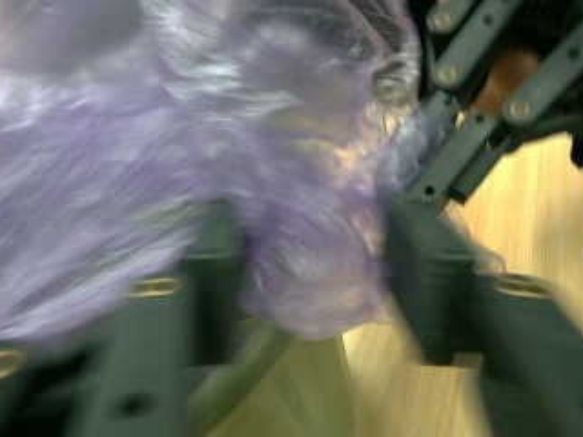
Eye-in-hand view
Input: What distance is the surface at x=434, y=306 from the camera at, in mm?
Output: 76 mm
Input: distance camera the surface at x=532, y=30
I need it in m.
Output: 0.140 m
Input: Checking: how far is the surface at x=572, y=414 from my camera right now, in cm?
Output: 4.8 cm
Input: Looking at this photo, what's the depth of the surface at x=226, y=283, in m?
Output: 0.079 m
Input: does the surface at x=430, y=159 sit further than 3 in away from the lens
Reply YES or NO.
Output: YES
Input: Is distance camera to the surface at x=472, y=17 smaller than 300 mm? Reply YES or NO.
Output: YES
